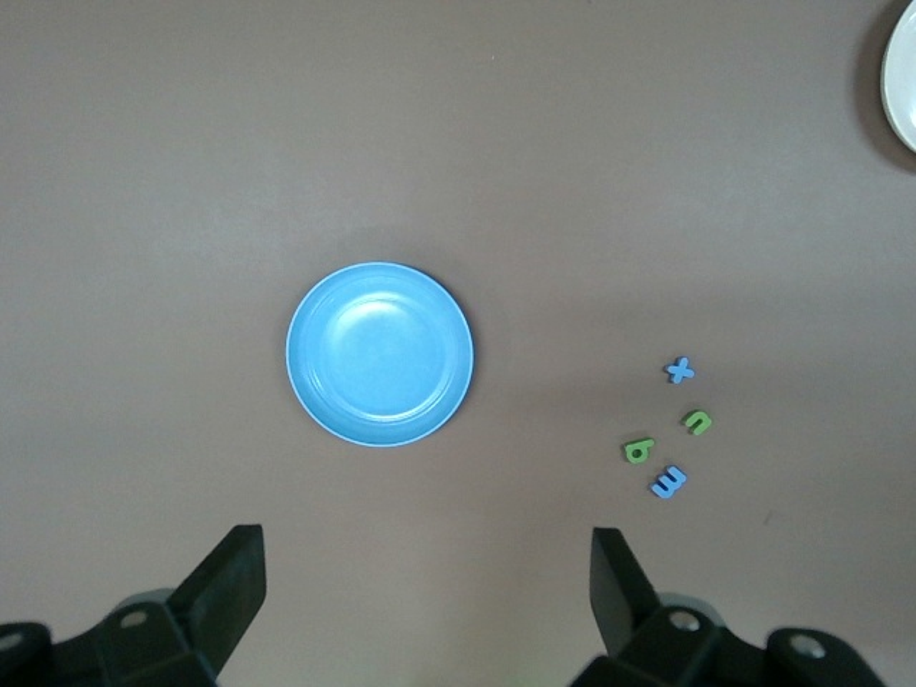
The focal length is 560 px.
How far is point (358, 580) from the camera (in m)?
0.657
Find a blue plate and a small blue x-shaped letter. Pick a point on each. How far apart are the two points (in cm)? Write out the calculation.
Blue plate: pixel (379, 349), depth ≈ 61.0 cm
Small blue x-shaped letter: pixel (679, 371), depth ≈ 61.4 cm
Offset in the image plane ≈ 33.2 cm
Depth offset = 61.4 - 61.0 = 0.4 cm
Straight-line distance = √(offset in the image plane² + depth offset²) = √(33.2² + 0.4²) = 33.2 cm
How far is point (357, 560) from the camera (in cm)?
65.3
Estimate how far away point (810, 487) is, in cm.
64.1
